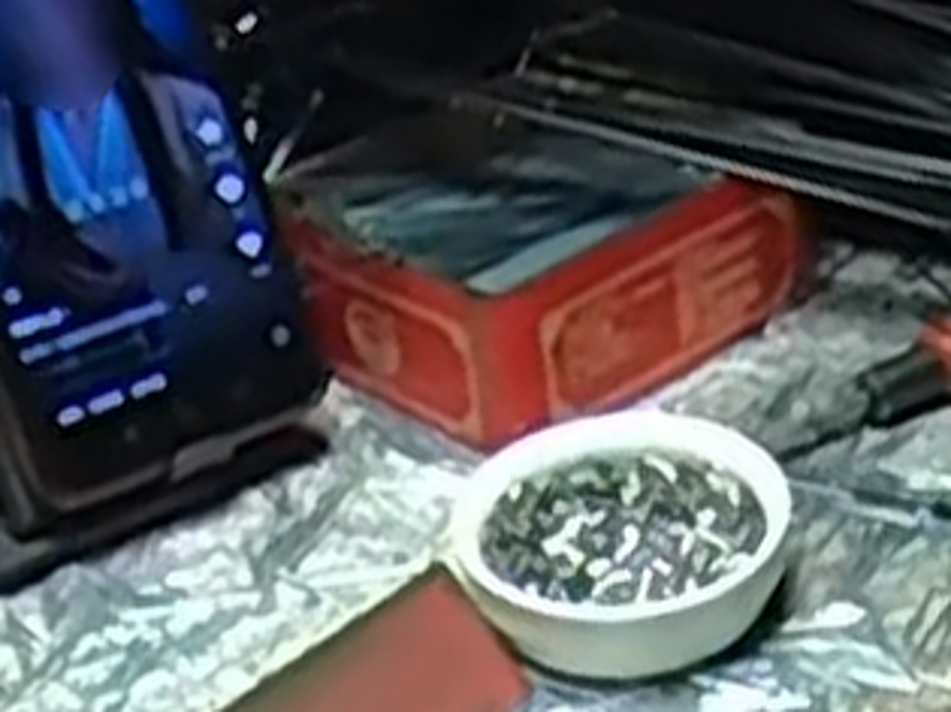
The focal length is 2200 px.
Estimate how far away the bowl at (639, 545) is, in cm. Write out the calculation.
Edges: (444, 545), (788, 545)
Physical size: about 7.5 cm
Size in pixels = 788 - 444 = 344 px
Distance from the camera = focal length * physical size / size in pixels = 2200 * 7.5 / 344 = 48.0 cm
